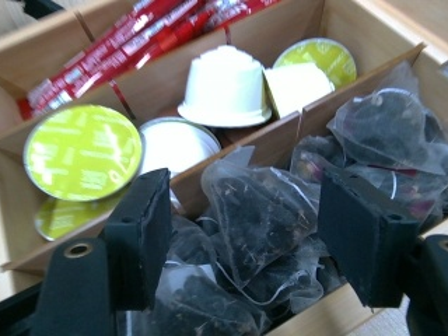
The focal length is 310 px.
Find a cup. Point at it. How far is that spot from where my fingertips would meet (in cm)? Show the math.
Where the fingertips would meet: pixel (243, 185), depth ~ 11.2 cm
Cup: pixel (224, 102), depth ~ 15.4 cm
Forward = object depth - fingertip depth = 15.4 - 11.2 = 4.2 cm
Right of the fingertips ~ -0.6 cm
Down from the fingertips ~ -3.9 cm
Distance = sqrt(forward**2 + right**2 + down**2) = sqrt(4.2**2 + (-0.6)**2 + (-3.9)**2) = 5.8 cm
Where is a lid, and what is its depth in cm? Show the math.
Location: (83, 150)
Edge pixels: (24, 153), (140, 153)
Apparent size = 140 - 24 = 116 px
True size ~ 5.3 cm
Distance = focal length * true size / apparent size = 310 * 5.3 / 116 = 14.2 cm
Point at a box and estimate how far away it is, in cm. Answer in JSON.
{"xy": [391, 31], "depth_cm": 15.5}
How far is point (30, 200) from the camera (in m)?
0.158
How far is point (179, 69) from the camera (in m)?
0.172
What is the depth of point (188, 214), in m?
0.150
